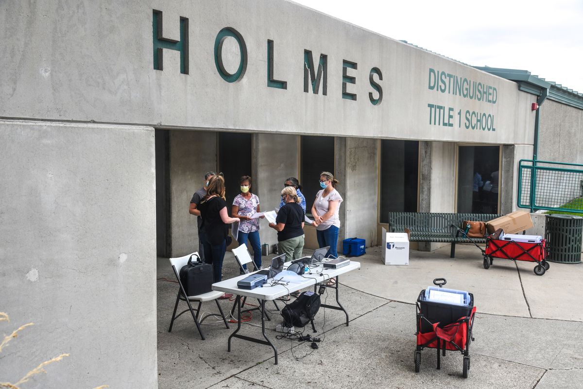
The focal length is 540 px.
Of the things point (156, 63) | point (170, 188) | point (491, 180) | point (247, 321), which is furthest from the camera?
point (491, 180)

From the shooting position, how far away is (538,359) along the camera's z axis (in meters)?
5.99

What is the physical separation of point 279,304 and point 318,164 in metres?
4.49

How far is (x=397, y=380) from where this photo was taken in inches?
216

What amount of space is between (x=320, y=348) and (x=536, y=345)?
2593mm

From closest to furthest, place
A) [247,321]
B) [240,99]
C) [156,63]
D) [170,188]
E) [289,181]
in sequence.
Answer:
[156,63] → [240,99] → [247,321] → [289,181] → [170,188]

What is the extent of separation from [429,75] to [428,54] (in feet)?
1.23

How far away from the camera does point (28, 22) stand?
3.82 metres

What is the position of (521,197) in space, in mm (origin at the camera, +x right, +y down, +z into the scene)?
(5690, 78, 13234)

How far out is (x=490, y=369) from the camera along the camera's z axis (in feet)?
18.8

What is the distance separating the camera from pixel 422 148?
11859 mm

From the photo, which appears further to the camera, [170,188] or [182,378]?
[170,188]

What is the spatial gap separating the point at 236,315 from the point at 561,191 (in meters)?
10.0

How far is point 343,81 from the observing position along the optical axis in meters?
7.48

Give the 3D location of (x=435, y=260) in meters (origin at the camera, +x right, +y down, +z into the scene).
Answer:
(2.98, 1.38, 11.12)

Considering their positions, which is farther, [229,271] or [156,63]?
[229,271]

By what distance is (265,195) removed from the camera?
37.4ft

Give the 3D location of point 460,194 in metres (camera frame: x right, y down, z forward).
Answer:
(4.27, 0.01, 13.49)

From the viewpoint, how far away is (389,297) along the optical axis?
8453 millimetres

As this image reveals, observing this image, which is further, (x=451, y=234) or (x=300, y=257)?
(x=451, y=234)

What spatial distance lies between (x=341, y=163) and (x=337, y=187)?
1.81ft

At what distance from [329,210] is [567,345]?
165 inches

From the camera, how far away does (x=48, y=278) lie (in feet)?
13.3
